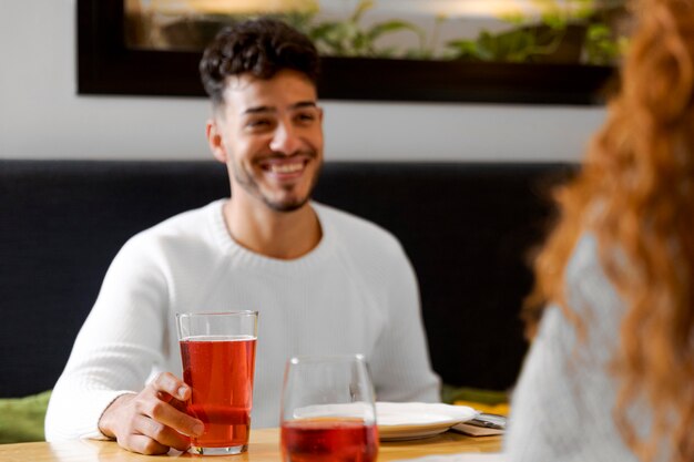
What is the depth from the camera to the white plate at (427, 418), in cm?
179.3
